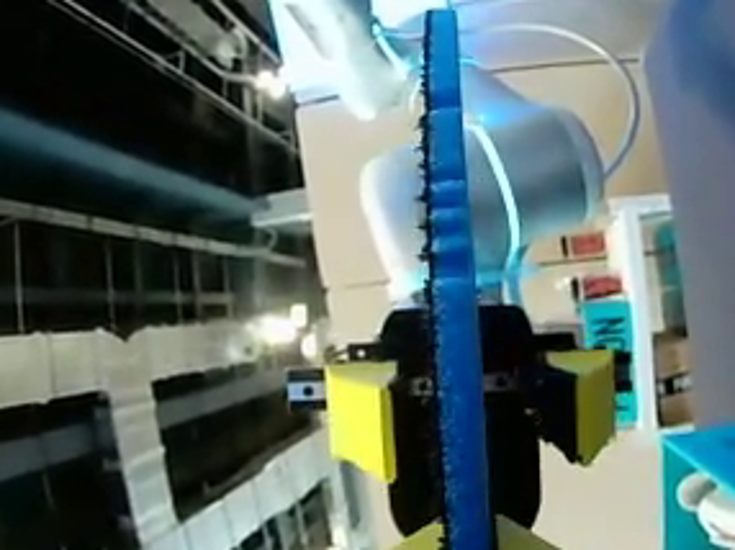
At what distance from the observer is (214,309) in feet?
19.87

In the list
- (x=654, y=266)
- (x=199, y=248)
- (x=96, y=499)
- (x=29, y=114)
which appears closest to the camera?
(x=654, y=266)

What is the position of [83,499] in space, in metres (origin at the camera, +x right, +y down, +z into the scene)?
(-2.653, 1.902, 4.115)

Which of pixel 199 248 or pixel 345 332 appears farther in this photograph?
pixel 199 248

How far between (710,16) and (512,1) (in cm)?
170.7

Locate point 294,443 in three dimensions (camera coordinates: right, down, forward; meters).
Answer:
(-1.006, 2.152, 6.814)

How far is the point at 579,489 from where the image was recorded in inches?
87.87

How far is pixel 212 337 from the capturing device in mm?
5974

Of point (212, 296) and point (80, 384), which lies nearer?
point (80, 384)

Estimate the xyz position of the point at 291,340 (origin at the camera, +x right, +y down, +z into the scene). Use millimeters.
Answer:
(-1027, 858, 7205)

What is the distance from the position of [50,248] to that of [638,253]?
4542 millimetres

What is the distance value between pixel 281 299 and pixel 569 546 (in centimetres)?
543.2

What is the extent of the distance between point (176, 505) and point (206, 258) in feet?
8.82

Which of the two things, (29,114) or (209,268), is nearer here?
(29,114)

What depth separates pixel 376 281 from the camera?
232.3cm

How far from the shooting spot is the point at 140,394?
490.4 centimetres

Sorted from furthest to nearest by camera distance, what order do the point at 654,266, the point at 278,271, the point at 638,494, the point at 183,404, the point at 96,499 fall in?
the point at 278,271, the point at 183,404, the point at 96,499, the point at 638,494, the point at 654,266

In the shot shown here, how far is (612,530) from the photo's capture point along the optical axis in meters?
2.20

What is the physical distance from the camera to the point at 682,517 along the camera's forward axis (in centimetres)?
53.8

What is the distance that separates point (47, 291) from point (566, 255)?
4.19 metres

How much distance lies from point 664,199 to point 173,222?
5258 mm

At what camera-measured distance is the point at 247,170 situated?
6.55 m

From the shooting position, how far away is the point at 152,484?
15.707 ft
